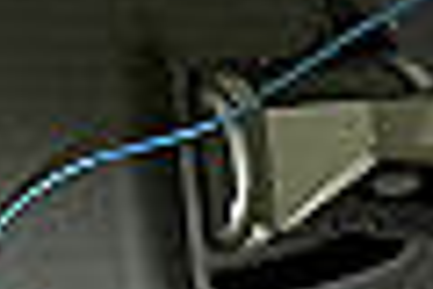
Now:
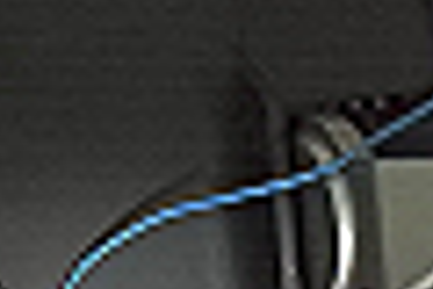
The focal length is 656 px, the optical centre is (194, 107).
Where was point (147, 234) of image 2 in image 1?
[65, 183]
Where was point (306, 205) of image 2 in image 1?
[206, 151]
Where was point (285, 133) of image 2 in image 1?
[186, 90]
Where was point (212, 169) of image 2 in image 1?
[123, 122]
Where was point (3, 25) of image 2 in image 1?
out of view
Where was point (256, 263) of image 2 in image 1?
[163, 203]
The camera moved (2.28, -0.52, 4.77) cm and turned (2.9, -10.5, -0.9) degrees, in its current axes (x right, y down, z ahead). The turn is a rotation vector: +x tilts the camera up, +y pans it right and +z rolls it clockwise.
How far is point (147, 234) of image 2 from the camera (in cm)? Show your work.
Same point in image 1: (65, 183)
Lens distortion: small
Without the rotation = (65, 183) rotated by (-2.9, 10.5, 0.9) degrees = (185, 214)
Disparity in x = 185 − 147 = 38 px
Pixels from centre = 185 − 194 = -9 px
Depth = (focal length × move right − pixels from centre × move ahead) / disparity = (656 × 2.28 − (-9) × 4.77) / 38 = (1495.68 − (-42.93)) / 38 = 1538.61 / 38 = 40.5 cm
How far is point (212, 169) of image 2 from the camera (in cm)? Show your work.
Same point in image 1: (123, 122)
Lens distortion: small
Without the rotation = (123, 122) rotated by (-2.9, 10.5, 0.9) degrees = (243, 155)
Disparity in x = 243 − 212 = 31 px
Pixels from centre = 243 − 194 = 49 px
Depth = (focal length × move right − pixels from centre × move ahead) / disparity = (656 × 2.28 − 49 × 4.77) / 31 = (1495.68 − 233.73) / 31 = 1261.95 / 31 = 40.7 cm
